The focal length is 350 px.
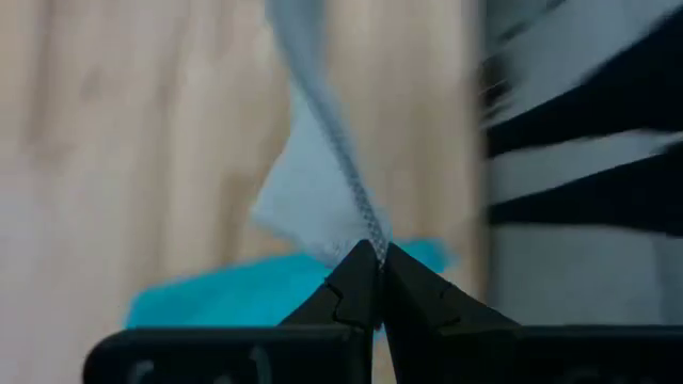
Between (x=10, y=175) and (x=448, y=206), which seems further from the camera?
(x=448, y=206)

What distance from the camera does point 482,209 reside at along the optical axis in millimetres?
456

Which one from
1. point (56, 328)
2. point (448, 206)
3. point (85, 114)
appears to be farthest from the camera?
point (448, 206)

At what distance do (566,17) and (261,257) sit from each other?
6.525 ft

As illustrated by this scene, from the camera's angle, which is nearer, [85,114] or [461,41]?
[85,114]

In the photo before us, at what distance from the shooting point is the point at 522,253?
142.3cm

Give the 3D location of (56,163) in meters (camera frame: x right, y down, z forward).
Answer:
(-0.277, -0.031, 0.328)

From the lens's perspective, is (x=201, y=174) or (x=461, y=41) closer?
(x=201, y=174)

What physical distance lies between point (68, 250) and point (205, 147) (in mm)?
159

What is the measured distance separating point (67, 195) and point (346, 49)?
0.338m

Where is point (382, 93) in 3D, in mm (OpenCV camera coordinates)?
(48, -128, 434)

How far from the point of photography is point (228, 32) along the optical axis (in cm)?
38.9

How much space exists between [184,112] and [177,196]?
90mm

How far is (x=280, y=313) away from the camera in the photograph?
0.362 metres

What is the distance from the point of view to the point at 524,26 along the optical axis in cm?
158.5

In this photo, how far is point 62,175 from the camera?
12.92 inches

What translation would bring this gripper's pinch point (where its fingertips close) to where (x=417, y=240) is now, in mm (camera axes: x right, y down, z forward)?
(80, 36, 314)

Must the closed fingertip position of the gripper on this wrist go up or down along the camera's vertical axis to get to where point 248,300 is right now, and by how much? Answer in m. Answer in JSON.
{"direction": "down", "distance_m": 0.089}

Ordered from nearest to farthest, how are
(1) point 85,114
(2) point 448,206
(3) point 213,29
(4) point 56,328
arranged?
(4) point 56,328 → (1) point 85,114 → (3) point 213,29 → (2) point 448,206

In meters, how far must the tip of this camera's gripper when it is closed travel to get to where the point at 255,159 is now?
0.298

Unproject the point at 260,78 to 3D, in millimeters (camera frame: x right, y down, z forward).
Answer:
(-95, -133, 393)

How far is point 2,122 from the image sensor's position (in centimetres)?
32.0

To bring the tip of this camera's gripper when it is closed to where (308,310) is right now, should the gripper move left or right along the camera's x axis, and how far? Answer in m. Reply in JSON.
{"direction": "left", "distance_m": 0.017}

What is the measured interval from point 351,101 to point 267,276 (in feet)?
0.743

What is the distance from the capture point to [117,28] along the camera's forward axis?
35.7 cm

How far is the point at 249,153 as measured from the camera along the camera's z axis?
380 millimetres

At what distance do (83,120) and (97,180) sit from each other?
6.3cm
